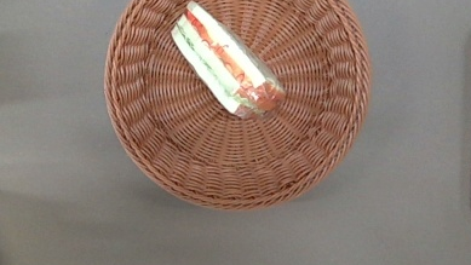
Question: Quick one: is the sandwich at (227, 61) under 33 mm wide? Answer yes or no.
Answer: no

